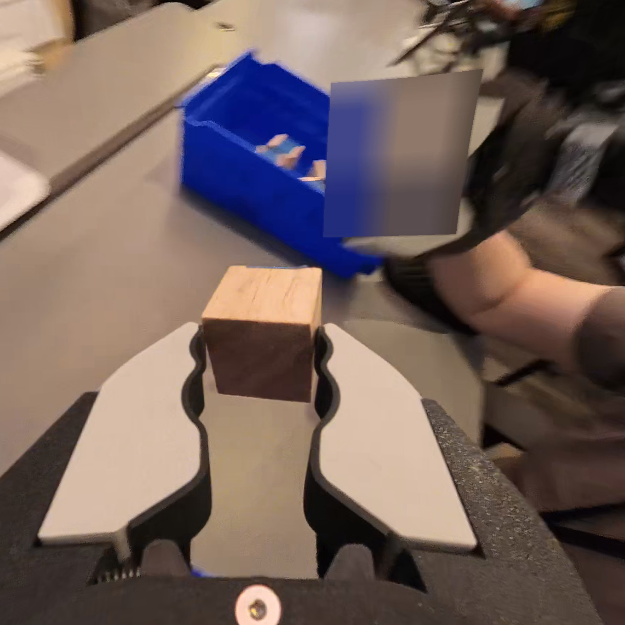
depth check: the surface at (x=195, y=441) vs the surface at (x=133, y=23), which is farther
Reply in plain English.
It's the surface at (x=133, y=23).

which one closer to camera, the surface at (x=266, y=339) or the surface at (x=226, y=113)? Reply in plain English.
That's the surface at (x=266, y=339).

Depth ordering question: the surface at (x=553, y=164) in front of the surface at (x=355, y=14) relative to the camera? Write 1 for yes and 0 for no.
1

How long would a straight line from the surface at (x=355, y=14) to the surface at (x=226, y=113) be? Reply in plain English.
91.7 cm or so.

